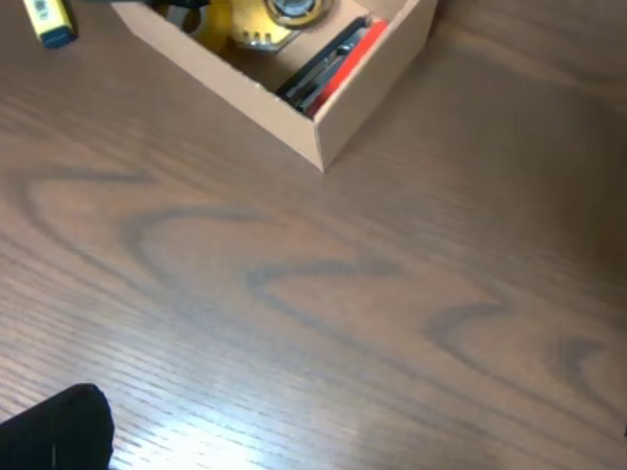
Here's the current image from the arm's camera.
Question: What margin of depth does the spot at pixel 402,116 have over the spot at pixel 258,96, in cm? No need to be exact. Say it as you would aloud.
Answer: eight centimetres

Question: distance the spot at pixel 448,342 and the spot at pixel 258,96
Give it in cm. No need to be exact. Say it as you would aloud.
Answer: twenty-one centimetres

Question: If I'm looking through this camera, how far away is the spot at pixel 467,149, in cm? No need to be exact. Say it as you would aloud.
Answer: forty-one centimetres

Question: How far is the spot at pixel 243,251 from me, looking through this camera, in cm? No need to be exact. Say it as you would aloud.
Answer: forty-one centimetres

Question: How far back from the lens is the spot at pixel 484,121, in cm? No need to be exact. Say it as you would aloud.
Answer: forty-one centimetres

